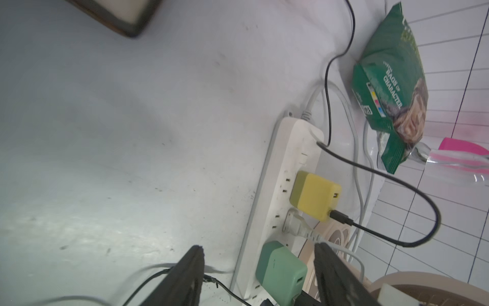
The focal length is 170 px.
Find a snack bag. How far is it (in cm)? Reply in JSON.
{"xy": [391, 87], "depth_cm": 23.3}
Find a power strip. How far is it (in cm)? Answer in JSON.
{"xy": [291, 158], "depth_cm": 20.4}
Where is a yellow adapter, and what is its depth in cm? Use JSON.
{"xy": [314, 197], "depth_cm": 19.6}
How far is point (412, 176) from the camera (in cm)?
61.3
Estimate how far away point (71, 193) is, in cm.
10.4
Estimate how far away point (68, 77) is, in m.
0.09
